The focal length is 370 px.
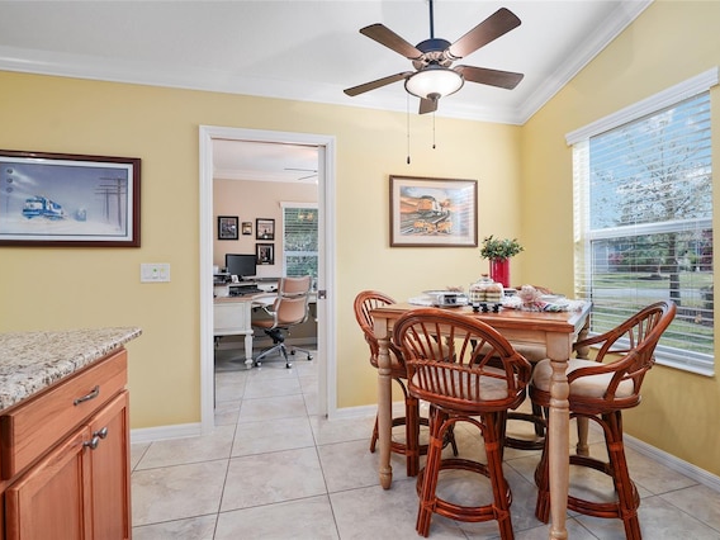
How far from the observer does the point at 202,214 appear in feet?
8.59

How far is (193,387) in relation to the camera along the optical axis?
264 centimetres

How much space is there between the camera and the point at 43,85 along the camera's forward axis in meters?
2.41

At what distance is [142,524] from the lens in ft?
5.64

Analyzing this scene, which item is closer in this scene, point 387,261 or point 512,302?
point 512,302

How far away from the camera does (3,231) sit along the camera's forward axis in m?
2.35

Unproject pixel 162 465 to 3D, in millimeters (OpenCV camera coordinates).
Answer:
(-1154, 1149, 2233)

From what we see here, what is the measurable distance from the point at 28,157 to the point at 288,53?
5.70ft

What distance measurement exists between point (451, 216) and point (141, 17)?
244 cm

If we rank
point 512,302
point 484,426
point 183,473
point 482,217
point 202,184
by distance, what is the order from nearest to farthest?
point 484,426 < point 512,302 < point 183,473 < point 202,184 < point 482,217

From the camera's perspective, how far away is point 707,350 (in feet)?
6.25

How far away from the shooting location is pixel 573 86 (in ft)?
8.86

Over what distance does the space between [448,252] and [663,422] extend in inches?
69.6

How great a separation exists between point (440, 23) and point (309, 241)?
402 cm

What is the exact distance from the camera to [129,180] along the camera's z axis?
99.0 inches

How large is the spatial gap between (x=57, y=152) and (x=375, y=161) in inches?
82.5

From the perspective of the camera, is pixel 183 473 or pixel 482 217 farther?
pixel 482 217

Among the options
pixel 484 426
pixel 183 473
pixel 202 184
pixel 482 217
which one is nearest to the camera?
pixel 484 426

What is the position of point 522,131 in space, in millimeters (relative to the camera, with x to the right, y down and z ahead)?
(1454, -1237, 3258)

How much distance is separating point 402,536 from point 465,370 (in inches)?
30.9

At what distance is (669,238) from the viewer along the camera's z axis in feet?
6.86

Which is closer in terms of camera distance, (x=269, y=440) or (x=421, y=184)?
(x=269, y=440)

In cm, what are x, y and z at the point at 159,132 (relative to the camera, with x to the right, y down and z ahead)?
(-135, -93, 257)
